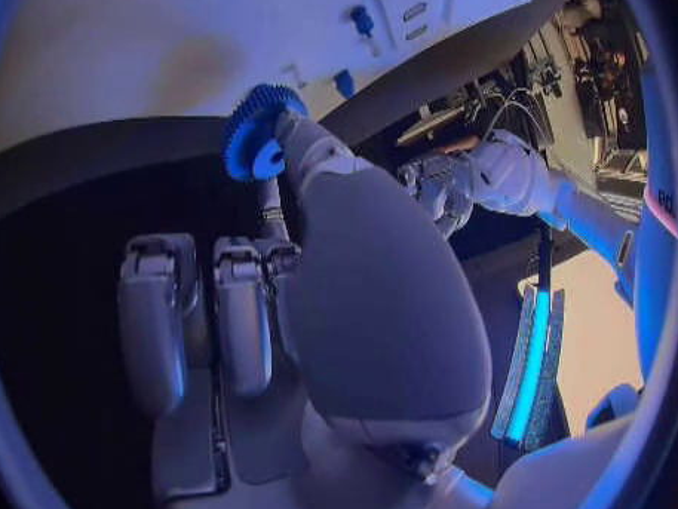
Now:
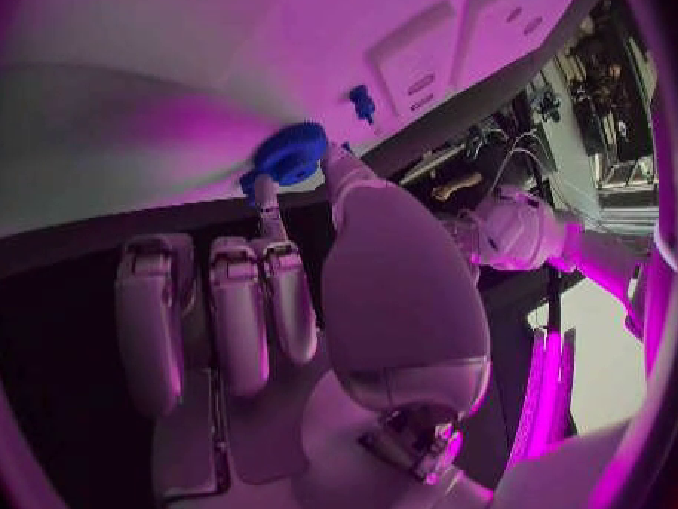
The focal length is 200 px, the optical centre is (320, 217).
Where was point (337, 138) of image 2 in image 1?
[336, 64]
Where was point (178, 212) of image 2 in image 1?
[187, 132]
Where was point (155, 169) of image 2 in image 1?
[177, 65]
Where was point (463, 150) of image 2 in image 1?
[462, 112]
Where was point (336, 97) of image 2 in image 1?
[337, 16]
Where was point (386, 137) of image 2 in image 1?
[382, 72]
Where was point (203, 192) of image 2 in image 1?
[215, 102]
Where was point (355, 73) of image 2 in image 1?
out of view
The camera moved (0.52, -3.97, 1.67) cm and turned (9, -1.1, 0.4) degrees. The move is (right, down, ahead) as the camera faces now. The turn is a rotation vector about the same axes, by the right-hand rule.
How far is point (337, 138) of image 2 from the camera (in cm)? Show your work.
Match in image 1: (336, 64)
Lens distortion: too large to triangulate
Depth ~ 18.6 cm
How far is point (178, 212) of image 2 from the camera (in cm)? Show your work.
Match in image 1: (187, 132)
Lens distortion: too large to triangulate
Depth ~ 17.9 cm
